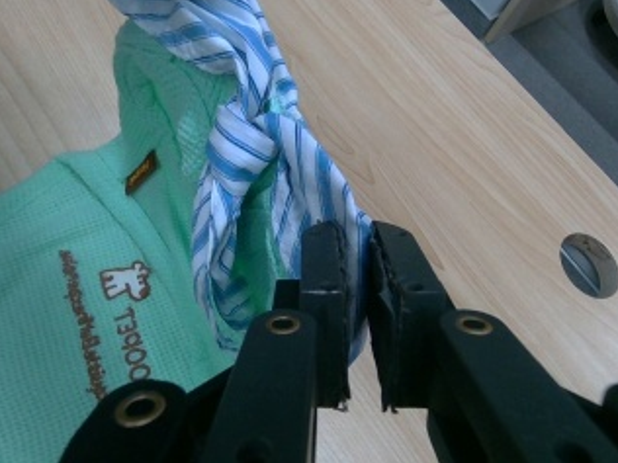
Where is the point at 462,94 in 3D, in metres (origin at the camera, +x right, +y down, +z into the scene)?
(0.123, -0.110, 0.337)

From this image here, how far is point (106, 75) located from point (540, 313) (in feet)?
1.04

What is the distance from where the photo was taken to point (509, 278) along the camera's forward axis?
10.80 inches

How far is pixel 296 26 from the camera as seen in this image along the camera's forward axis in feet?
1.07

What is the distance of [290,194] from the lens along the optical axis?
0.10 meters

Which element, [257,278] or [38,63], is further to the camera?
[38,63]

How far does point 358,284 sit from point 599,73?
1.64 metres

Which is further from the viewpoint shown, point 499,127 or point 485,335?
point 499,127

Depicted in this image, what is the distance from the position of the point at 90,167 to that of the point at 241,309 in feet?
0.55

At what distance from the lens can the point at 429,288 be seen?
74 mm

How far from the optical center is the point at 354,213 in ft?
0.29

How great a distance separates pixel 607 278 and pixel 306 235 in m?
0.30

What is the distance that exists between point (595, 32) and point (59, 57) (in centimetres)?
173.6

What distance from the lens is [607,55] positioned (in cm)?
138.8

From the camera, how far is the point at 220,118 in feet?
0.32

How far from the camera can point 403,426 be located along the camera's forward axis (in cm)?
22.1

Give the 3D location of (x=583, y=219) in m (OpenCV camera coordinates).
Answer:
(0.204, -0.009, 0.310)

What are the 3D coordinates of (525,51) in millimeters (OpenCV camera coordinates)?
(672, -560, 1298)

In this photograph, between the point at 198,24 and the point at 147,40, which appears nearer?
the point at 198,24

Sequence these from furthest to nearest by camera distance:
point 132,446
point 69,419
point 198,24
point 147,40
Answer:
point 69,419
point 147,40
point 198,24
point 132,446

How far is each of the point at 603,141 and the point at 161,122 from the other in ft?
4.57

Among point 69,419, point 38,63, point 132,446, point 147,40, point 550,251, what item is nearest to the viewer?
point 132,446

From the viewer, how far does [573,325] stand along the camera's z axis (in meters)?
0.27
